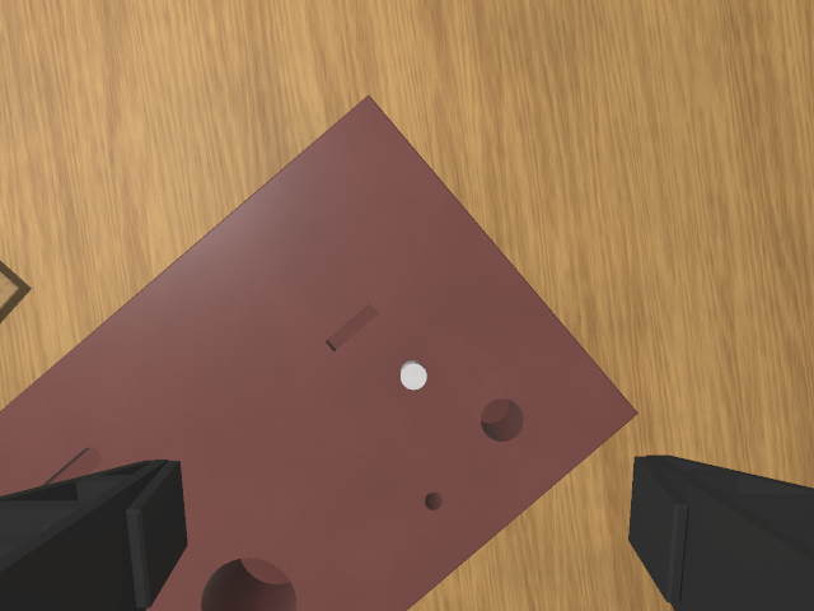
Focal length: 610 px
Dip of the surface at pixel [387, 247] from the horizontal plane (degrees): 0 deg
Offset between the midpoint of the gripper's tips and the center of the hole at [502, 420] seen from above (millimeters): 31 millimetres
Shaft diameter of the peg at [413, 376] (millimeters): 8 millimetres
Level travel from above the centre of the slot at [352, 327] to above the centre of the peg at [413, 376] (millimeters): 24 millimetres
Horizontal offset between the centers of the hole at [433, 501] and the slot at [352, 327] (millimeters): 61 millimetres
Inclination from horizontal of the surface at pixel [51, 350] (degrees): 0 deg
